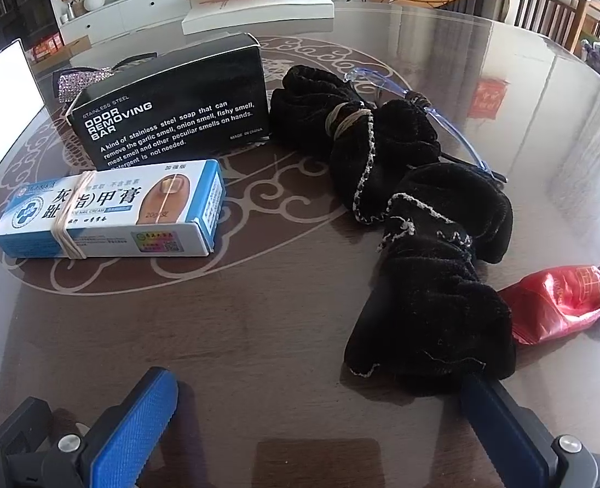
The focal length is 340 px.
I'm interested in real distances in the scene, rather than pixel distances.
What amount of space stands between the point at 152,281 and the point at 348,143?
0.111 metres

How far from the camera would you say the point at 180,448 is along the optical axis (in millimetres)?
98

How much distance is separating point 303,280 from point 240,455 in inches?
2.88

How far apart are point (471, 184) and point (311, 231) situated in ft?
0.241

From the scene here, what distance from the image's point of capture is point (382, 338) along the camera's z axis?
96 mm

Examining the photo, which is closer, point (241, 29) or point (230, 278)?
point (230, 278)

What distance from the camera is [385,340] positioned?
3.74 inches

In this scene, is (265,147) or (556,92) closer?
(265,147)

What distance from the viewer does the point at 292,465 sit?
94mm

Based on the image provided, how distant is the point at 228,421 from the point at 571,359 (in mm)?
146

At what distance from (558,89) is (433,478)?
0.428m

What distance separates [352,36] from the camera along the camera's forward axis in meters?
0.334

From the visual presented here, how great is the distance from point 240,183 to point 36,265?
0.132 m

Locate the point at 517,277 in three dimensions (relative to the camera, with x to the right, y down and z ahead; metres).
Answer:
(0.101, 0.014, 0.134)

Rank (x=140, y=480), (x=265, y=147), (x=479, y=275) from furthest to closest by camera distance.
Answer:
(x=265, y=147), (x=479, y=275), (x=140, y=480)

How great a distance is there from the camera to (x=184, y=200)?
138 mm

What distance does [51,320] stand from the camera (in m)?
0.131

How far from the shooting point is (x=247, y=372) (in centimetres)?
11.6

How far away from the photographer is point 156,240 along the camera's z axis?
139 mm

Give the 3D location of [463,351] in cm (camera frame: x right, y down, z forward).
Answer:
(4.6, 3.0, 8.3)

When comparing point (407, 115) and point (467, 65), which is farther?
point (467, 65)

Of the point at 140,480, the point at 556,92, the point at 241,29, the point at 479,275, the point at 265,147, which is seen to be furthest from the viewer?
the point at 241,29

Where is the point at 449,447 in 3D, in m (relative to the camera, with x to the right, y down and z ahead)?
(0.052, 0.070, 0.093)
